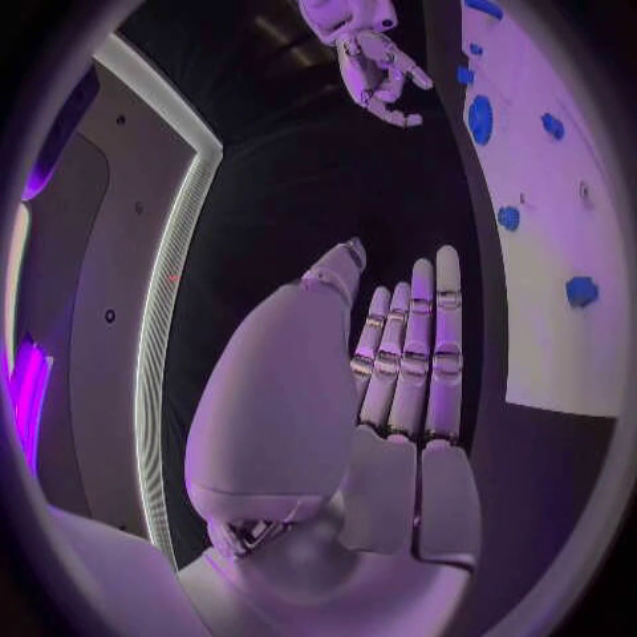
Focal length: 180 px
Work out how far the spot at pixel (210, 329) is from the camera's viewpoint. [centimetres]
81.4
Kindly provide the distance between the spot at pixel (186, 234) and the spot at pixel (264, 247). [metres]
0.929
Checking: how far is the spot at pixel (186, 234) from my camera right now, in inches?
44.4
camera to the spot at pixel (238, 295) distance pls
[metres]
0.777
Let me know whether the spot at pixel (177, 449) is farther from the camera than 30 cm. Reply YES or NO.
YES
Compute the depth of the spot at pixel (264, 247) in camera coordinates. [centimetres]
76.8
